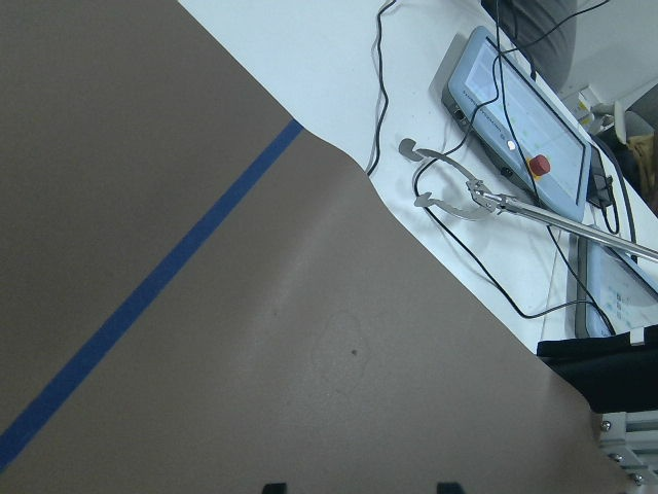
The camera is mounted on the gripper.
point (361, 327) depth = 31 centimeters
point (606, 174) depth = 93 centimeters
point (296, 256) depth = 30 centimeters
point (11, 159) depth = 23 centimeters
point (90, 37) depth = 28 centimeters
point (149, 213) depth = 26 centimeters
